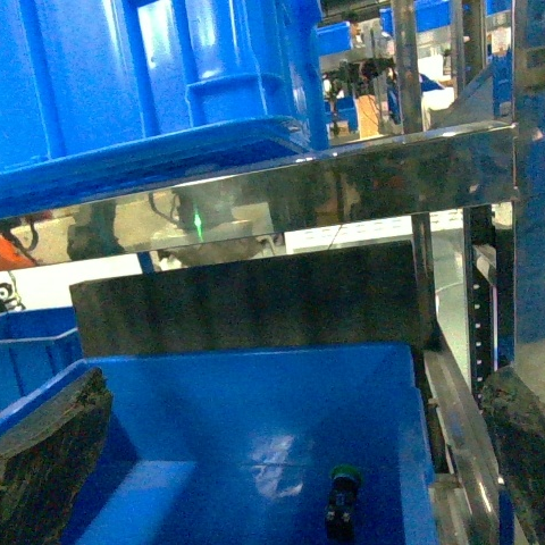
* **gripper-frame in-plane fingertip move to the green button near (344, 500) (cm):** 8.2 right and 37.4 down
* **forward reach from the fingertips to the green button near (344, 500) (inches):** 9.0
